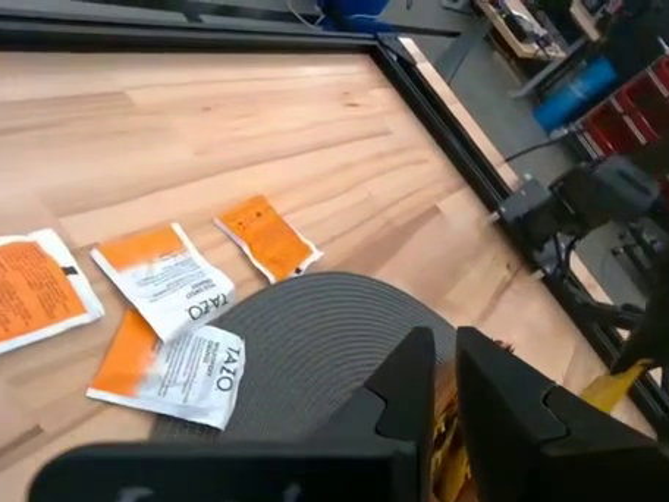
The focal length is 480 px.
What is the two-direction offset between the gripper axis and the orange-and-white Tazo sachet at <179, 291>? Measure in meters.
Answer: Left 0.159 m, down 0.066 m
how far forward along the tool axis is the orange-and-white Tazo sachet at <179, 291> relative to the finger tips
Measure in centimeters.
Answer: 19.4 cm
